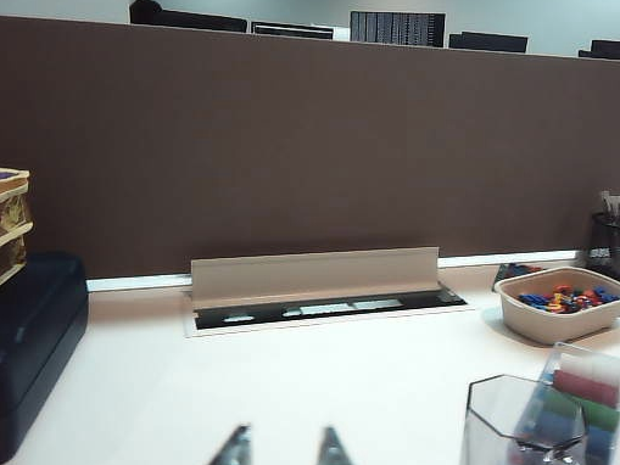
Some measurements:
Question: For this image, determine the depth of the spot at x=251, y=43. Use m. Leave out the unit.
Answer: 0.707

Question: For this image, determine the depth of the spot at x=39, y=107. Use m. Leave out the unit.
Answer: 0.674

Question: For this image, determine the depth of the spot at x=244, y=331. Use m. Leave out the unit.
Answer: 0.672

